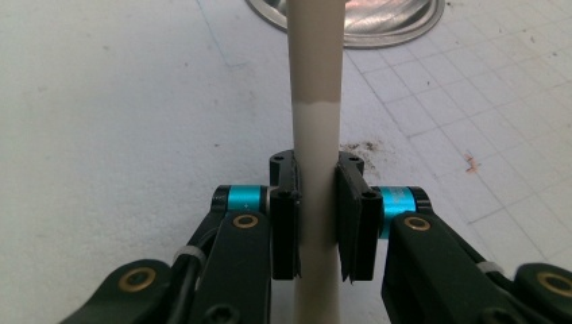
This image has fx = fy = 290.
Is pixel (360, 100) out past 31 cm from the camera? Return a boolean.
False
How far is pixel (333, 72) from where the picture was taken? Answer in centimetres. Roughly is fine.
8 cm.
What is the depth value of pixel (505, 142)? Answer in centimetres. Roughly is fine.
15 cm.
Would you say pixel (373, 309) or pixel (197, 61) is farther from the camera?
Pixel (197, 61).
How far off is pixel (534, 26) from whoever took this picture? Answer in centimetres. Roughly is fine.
20 cm.
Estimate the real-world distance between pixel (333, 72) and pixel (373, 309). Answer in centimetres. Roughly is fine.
8 cm.
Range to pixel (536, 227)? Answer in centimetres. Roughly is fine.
13 cm.
